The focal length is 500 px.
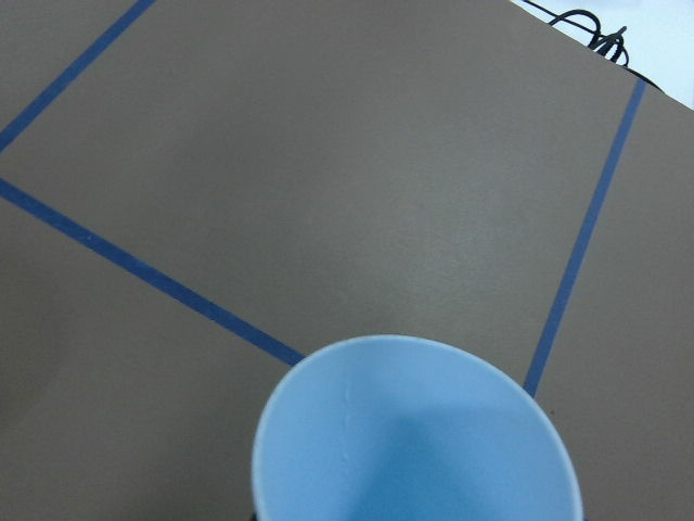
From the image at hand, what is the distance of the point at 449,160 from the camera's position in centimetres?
43.9

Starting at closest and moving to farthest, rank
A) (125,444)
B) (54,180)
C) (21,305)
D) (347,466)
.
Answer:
(347,466) < (125,444) < (21,305) < (54,180)

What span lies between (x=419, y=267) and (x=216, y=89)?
23.4 cm

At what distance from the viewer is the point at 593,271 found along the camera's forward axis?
0.400m

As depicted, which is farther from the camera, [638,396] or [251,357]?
[638,396]

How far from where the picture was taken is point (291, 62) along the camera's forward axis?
46.3 centimetres

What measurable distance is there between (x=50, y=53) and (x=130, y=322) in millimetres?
254

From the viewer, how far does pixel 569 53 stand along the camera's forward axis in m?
0.525

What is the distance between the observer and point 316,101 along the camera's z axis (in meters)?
0.448

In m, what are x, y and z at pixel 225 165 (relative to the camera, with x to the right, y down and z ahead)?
(-0.097, -0.074, 0.397)

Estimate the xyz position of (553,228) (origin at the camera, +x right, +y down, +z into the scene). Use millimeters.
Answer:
(172, -25, 417)

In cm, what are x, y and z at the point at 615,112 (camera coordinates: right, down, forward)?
(26.6, -14.5, 49.6)

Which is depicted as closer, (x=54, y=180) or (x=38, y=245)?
(x=38, y=245)

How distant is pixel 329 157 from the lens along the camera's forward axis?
41.9 centimetres

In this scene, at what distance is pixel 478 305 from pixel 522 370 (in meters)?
0.054

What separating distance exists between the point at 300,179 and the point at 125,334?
175mm

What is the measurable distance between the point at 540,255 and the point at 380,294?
14.0 cm

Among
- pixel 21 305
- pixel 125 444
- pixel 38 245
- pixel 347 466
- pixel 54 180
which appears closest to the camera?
pixel 347 466

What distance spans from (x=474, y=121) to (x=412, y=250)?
6.41 inches

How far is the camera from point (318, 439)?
145 mm

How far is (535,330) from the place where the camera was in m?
0.363

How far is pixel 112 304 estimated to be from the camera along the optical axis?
1.064 feet

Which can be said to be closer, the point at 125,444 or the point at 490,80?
the point at 125,444
